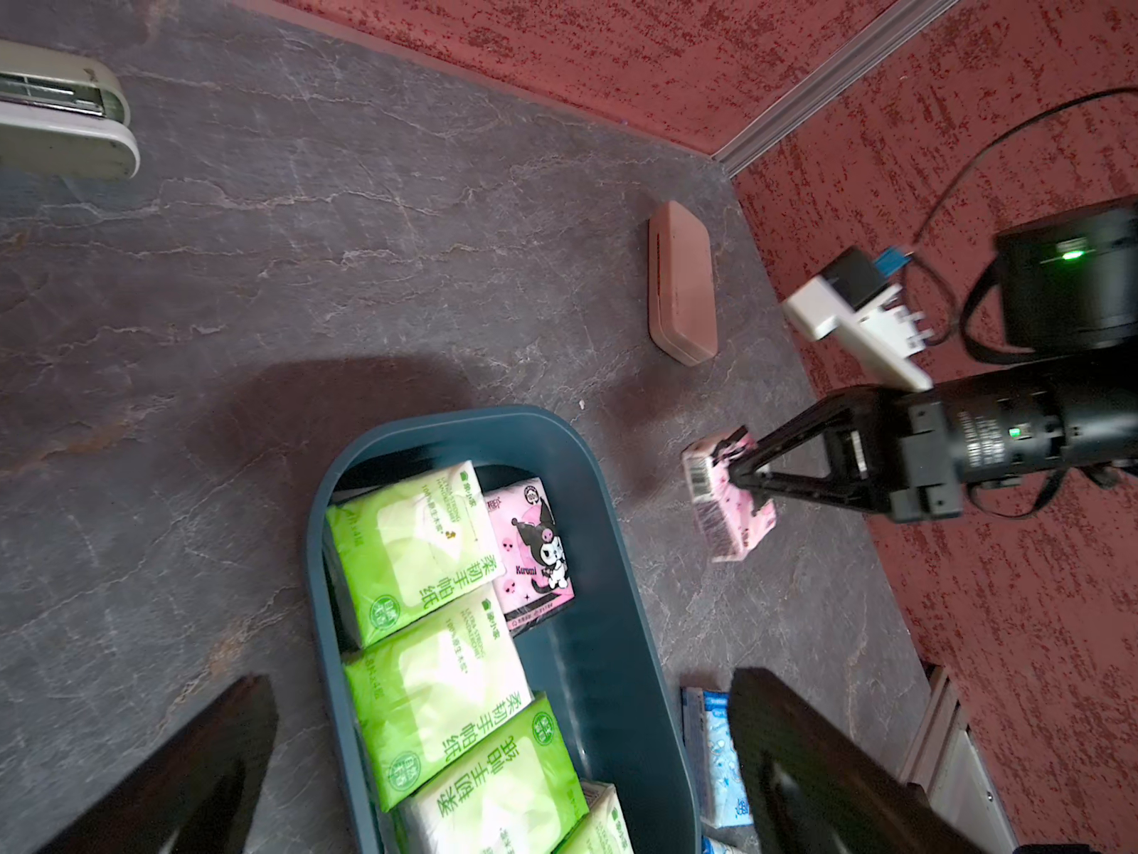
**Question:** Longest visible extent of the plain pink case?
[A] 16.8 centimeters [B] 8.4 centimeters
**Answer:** A

